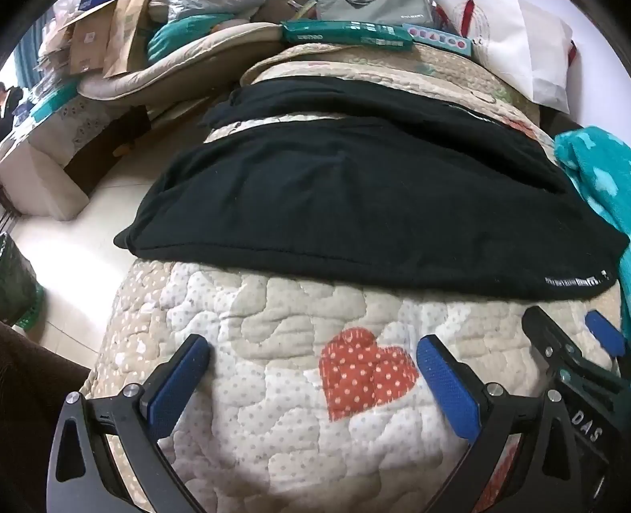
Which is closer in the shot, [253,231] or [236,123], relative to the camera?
[253,231]

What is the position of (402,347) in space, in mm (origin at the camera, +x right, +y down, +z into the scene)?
(42, 44, 108)

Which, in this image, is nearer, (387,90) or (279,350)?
(279,350)

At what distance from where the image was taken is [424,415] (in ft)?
0.28

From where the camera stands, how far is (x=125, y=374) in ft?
0.32

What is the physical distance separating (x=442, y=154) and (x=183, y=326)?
0.843 feet

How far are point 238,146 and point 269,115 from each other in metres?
0.08

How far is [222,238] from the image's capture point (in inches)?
5.65

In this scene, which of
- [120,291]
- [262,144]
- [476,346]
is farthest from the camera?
[262,144]

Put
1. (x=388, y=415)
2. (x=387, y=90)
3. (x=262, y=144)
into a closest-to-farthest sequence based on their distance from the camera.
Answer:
(x=388, y=415) < (x=262, y=144) < (x=387, y=90)

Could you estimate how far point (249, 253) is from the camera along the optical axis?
13.6 cm

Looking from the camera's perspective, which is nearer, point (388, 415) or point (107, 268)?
point (388, 415)

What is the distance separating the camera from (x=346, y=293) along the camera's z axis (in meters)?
0.12

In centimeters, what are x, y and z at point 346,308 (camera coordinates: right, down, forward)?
(1.5, 2.5, 11.8)

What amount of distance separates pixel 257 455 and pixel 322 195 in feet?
0.50

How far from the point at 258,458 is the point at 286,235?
0.12 metres

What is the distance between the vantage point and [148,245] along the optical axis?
0.15 m

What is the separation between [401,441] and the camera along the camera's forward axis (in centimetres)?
7.9

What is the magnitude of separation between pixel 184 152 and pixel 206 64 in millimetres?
438

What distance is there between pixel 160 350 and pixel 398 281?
13.3 centimetres

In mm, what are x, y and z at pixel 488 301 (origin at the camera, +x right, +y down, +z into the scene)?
(106, 27, 122)

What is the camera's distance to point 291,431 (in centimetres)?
8.3

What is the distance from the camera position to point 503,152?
218 millimetres
